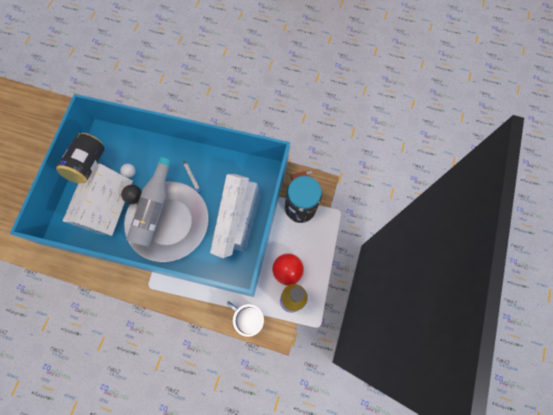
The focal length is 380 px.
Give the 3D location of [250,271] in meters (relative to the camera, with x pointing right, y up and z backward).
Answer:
(-0.070, -0.171, -1.008)

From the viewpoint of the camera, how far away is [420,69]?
2.05 meters

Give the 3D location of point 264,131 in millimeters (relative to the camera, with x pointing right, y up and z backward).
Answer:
(-59, 384, -1923)

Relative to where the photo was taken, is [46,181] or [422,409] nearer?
[422,409]

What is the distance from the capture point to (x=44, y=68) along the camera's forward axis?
2009 mm

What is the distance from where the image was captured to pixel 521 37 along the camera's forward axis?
2128 mm

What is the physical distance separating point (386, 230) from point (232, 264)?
0.61 meters

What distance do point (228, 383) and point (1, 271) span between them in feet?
3.71

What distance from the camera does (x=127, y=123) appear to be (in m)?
1.11

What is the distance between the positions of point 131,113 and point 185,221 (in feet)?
1.08

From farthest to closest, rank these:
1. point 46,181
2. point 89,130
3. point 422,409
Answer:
1. point 89,130
2. point 46,181
3. point 422,409

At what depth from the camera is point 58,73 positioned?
200.3 centimetres

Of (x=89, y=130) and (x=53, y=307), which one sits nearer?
(x=89, y=130)

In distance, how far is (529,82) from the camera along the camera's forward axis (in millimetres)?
2040

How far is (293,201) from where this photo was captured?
921 millimetres

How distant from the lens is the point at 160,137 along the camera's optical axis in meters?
1.12

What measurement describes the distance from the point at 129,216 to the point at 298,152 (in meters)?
1.05

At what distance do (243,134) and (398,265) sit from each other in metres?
0.57

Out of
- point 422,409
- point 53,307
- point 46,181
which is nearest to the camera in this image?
point 422,409

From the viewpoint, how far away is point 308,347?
1.62 metres

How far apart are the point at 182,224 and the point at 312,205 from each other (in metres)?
0.37

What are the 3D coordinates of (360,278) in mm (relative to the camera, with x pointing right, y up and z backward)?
(343, -290, -1542)
